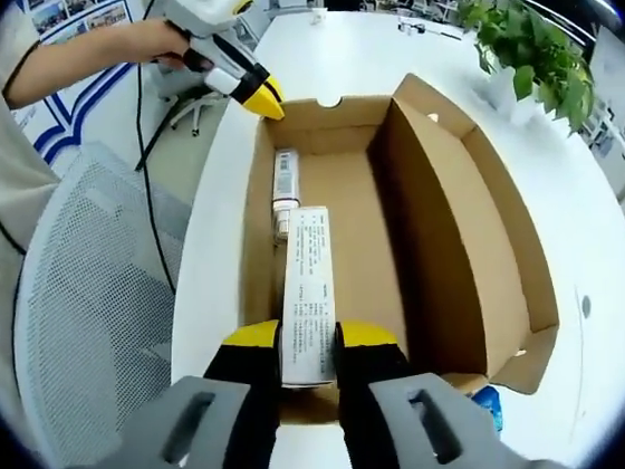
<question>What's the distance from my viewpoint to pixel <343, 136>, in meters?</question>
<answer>around 0.276 m</answer>
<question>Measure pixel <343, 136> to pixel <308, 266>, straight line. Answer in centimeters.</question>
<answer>around 20.1 cm</answer>
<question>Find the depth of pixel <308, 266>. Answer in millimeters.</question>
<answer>around 140 mm</answer>
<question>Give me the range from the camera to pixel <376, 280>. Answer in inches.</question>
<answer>around 8.8 in</answer>
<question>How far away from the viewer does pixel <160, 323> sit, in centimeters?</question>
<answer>around 23.2 cm</answer>
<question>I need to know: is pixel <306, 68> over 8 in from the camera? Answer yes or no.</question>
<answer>yes</answer>
